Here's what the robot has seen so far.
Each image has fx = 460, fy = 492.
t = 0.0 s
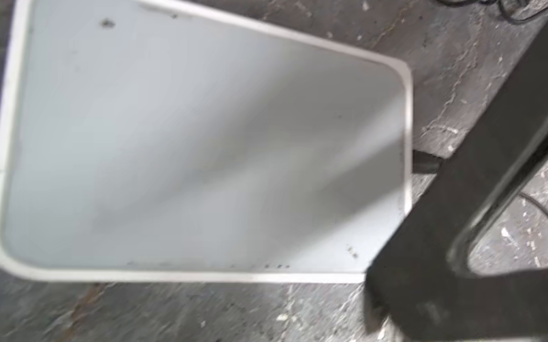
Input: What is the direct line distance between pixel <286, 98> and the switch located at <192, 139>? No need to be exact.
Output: 28 mm
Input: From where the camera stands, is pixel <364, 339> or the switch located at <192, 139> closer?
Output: the switch located at <192, 139>
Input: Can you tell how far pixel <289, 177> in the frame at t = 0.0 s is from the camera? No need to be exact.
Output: 136 mm
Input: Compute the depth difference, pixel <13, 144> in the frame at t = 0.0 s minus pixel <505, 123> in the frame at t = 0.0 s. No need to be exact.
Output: 60 mm
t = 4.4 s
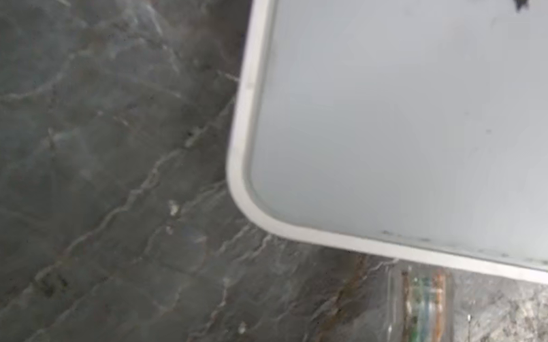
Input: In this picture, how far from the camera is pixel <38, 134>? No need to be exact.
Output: 106 mm
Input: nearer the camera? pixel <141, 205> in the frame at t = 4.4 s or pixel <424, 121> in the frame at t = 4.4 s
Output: pixel <424, 121> in the frame at t = 4.4 s
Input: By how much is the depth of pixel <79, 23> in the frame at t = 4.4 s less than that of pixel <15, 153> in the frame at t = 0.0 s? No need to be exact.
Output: 21 mm
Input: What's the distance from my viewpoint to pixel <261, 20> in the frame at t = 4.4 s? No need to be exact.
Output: 81 mm
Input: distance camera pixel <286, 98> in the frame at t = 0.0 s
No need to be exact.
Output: 140 mm
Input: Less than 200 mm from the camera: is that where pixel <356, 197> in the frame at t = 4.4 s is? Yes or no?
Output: yes
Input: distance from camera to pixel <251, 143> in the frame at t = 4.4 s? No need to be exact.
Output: 82 mm
